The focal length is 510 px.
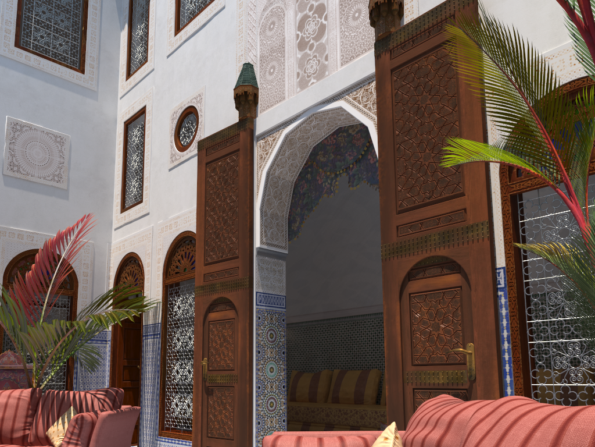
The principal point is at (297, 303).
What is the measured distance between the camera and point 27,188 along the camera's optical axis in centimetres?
464

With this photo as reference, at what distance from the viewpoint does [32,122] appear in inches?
187

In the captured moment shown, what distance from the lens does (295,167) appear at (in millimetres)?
3551

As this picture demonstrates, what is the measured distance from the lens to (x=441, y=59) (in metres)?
2.46

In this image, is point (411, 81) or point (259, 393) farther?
point (259, 393)

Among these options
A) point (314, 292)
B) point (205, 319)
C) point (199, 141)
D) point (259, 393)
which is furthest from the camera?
point (314, 292)

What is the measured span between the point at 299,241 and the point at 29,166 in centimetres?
314

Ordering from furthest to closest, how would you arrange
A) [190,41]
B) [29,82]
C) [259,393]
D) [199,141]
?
1. [29,82]
2. [190,41]
3. [199,141]
4. [259,393]

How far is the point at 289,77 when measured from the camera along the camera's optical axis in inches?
133

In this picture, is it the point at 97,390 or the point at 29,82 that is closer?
the point at 97,390

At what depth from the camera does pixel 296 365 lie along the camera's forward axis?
638 cm

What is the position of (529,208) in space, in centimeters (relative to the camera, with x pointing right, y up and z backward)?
(203, 84, -446)

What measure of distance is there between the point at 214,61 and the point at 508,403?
154 inches

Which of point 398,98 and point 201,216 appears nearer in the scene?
point 398,98

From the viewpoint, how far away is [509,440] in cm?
78

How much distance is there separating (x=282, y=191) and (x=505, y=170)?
1688 millimetres

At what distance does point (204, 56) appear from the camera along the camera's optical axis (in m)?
4.19

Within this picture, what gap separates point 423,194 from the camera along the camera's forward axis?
8.08ft

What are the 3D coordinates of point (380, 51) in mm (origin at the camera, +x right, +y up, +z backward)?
(445, 1355, -2736)

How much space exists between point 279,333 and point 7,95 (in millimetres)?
3439

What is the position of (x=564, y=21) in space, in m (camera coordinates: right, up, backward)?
(1.11, 1.17, -2.12)

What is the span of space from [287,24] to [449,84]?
154 centimetres

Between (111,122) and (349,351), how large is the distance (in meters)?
3.53
